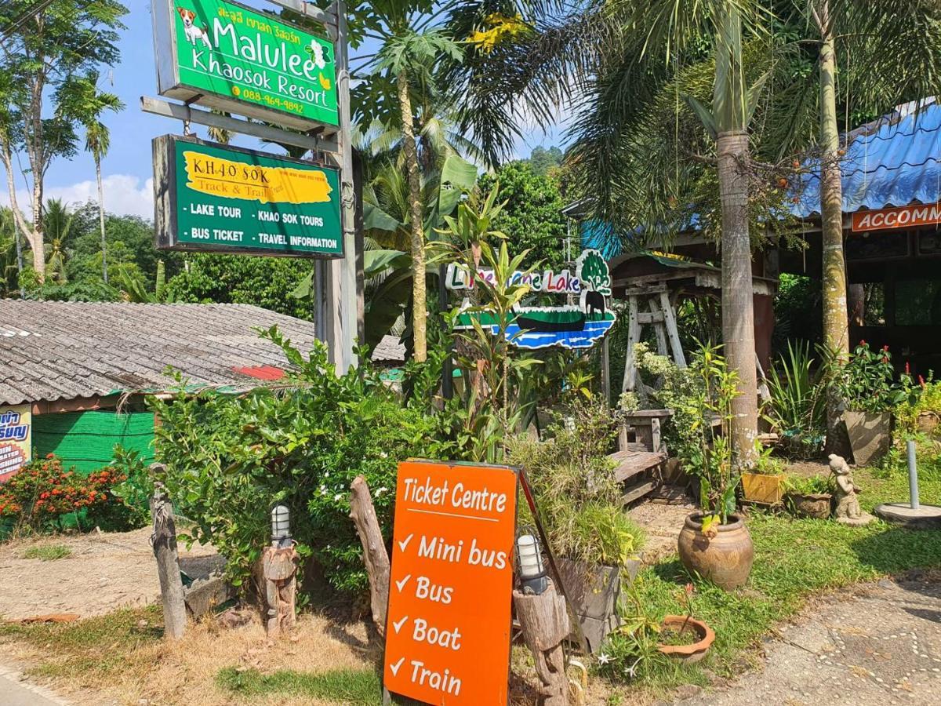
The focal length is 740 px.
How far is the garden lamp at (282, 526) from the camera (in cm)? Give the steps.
Endpoints: (280, 504), (280, 547)
Physical size ≈ 30.0 cm
Size in pixels = 547 − 504 = 43 px
Depth = focal length × physical size / size in pixels = 740 × 30.0 / 43 = 516.3 cm
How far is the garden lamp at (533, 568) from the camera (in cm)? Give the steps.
Endpoints: (527, 533), (535, 595)
Physical size ≈ 32.4 cm
Size in pixels = √((535 − 527)² + (595 − 533)²) = 63 px
Depth = focal length × physical size / size in pixels = 740 × 32.4 / 63 = 380.6 cm
